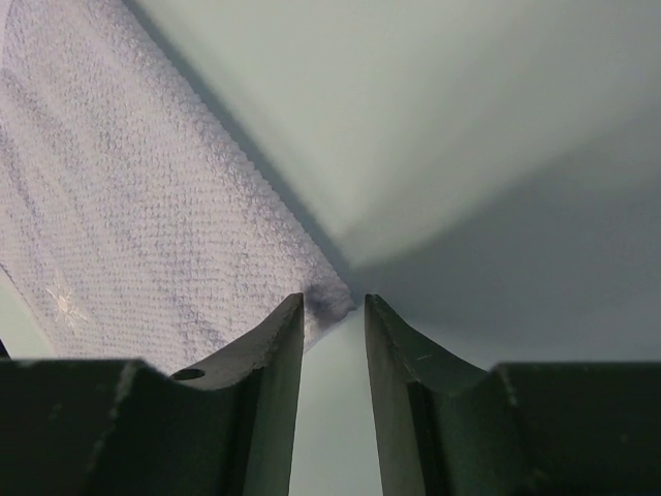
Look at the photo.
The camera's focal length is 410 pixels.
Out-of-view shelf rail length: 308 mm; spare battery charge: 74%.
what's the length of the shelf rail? The shelf rail is 308 mm long.
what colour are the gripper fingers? The gripper fingers are black.
What's the distance between point (318, 362) and point (197, 66)? About 13.3 centimeters apart.
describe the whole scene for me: A pale, textured cloth lies on a smooth, light greenish surface, with one corner near the gripper's fingertips. Two dark gripper fingers come in from the bottom edge. A soft shadow falls across the right side of the surface.
Measure how far the towel seen at (135, 207) and point (229, 152) are from each other. About 7.2 centimeters, straight-line.
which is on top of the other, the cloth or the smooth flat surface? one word Cloth
